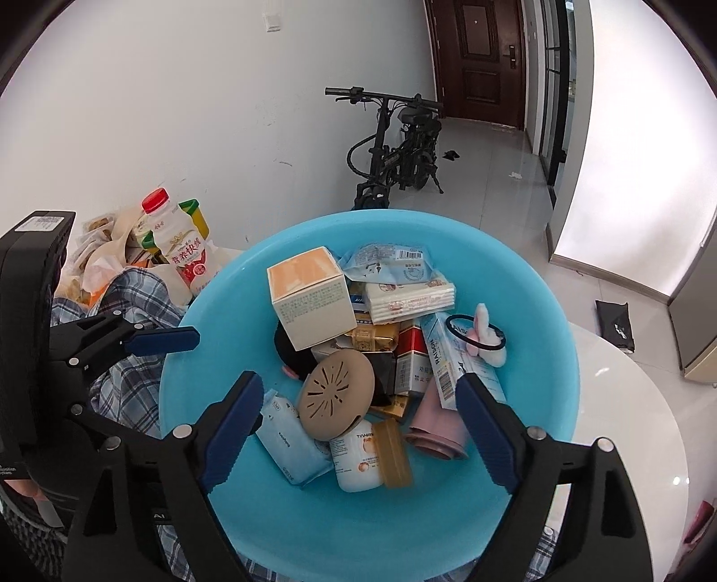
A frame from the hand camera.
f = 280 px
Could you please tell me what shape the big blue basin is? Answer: The basin is round.
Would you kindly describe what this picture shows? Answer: A black gripper reaches over a blue basin full of small boxes, packets and bottles, with a hallway, a parked bike and a brown door in the background.
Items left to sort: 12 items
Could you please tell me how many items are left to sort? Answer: There are 12 items left to sort.
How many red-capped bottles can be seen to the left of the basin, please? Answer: There is one red-capped bottle.
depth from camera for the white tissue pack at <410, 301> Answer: Around 220 mm
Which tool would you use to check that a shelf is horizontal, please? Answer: A spirit level
